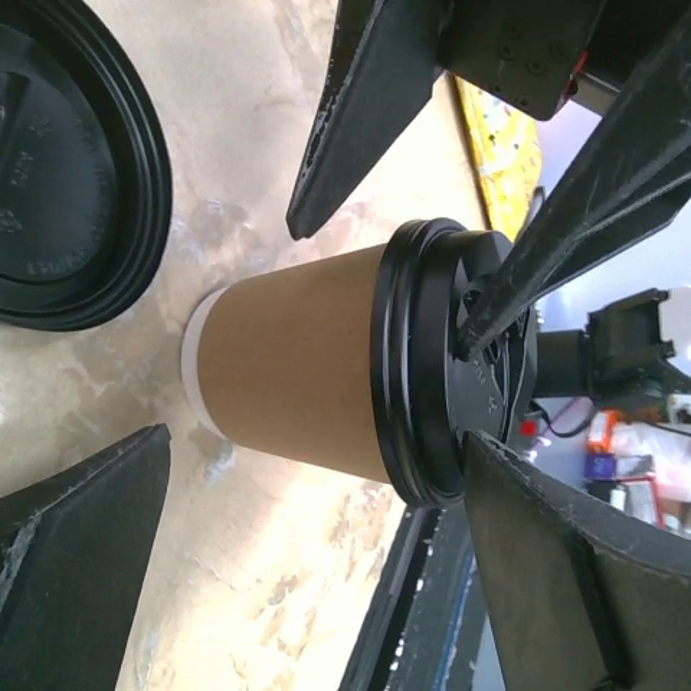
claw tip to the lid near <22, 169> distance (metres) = 0.11
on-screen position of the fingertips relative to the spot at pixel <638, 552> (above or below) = above
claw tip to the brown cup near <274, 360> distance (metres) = 0.03
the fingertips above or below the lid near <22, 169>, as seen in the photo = below
